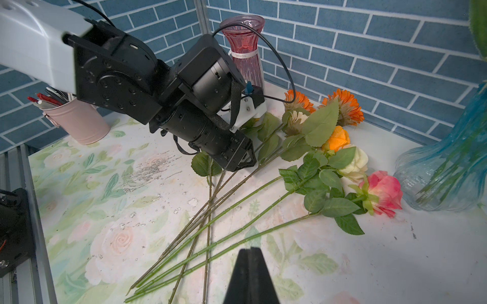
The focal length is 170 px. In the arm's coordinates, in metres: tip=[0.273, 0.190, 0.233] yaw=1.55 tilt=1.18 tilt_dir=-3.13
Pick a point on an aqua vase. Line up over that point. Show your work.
Aqua vase: at (440, 173)
Spot straight below the gripper: (257, 296)
Error right in the picture ≈ 0.291 m
Error up in the picture ≈ 0.138 m
Picture right, in the arm's axes = (cos(yaw), sin(yaw)) = (cos(1.55), sin(1.55)) = (0.021, 1.000)
Picture up, in the arm's axes = (-sin(yaw), cos(yaw)) = (-1.000, 0.021)
Move = error right × picture right + error up × picture up = 0.291 × (0.021, 1.000) + 0.138 × (-1.000, 0.021) = (-0.132, 0.294) m
Goal = tip + move = (0.273, 0.190) + (-0.132, 0.294) = (0.141, 0.484) m
Distance to move = √((-0.132)² + 0.294²) = 0.322 m
Lined up to begin with (within 0.02 m)? 0.322 ≥ 0.02, so no
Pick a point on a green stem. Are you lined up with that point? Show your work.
Green stem: at (259, 234)
Spot straight below the gripper: (257, 296)
Error right in the picture ≈ 0.007 m
Error up in the picture ≈ 0.084 m
Picture right, in the arm's axes = (cos(yaw), sin(yaw)) = (cos(1.55), sin(1.55)) = (0.021, 1.000)
Picture up, in the arm's axes = (-sin(yaw), cos(yaw)) = (-1.000, 0.021)
Move = error right × picture right + error up × picture up = 0.007 × (0.021, 1.000) + 0.084 × (-1.000, 0.021) = (-0.084, 0.009) m
Goal = tip + move = (0.273, 0.190) + (-0.084, 0.009) = (0.189, 0.199) m
Distance to move = √((-0.084)² + 0.009²) = 0.084 m
Lined up (within 0.02 m)? 0.084 ≥ 0.02, so no
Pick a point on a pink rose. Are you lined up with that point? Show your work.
Pink rose: at (384, 193)
Spot straight below the gripper: (257, 296)
Error right in the picture ≈ 0.226 m
Error up in the picture ≈ 0.132 m
Picture right, in the arm's axes = (cos(yaw), sin(yaw)) = (cos(1.55), sin(1.55)) = (0.021, 1.000)
Picture up, in the arm's axes = (-sin(yaw), cos(yaw)) = (-1.000, 0.021)
Move = error right × picture right + error up × picture up = 0.226 × (0.021, 1.000) + 0.132 × (-1.000, 0.021) = (-0.127, 0.229) m
Goal = tip + move = (0.273, 0.190) + (-0.127, 0.229) = (0.146, 0.419) m
Distance to move = √((-0.127)² + 0.229²) = 0.262 m
Lined up (within 0.02 m)? 0.262 ≥ 0.02, so no
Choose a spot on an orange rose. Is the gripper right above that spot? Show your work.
Orange rose: at (338, 139)
Spot straight below the gripper: (257, 296)
Error right in the picture ≈ 0.187 m
Error up in the picture ≈ 0.252 m
Picture right, in the arm's axes = (cos(yaw), sin(yaw)) = (cos(1.55), sin(1.55)) = (0.021, 1.000)
Picture up, in the arm's axes = (-sin(yaw), cos(yaw)) = (-1.000, 0.021)
Move = error right × picture right + error up × picture up = 0.187 × (0.021, 1.000) + 0.252 × (-1.000, 0.021) = (-0.248, 0.192) m
Goal = tip + move = (0.273, 0.190) + (-0.248, 0.192) = (0.025, 0.382) m
Distance to move = √((-0.248)² + 0.192²) = 0.314 m
Lined up (within 0.02 m)? 0.314 ≥ 0.02, so no
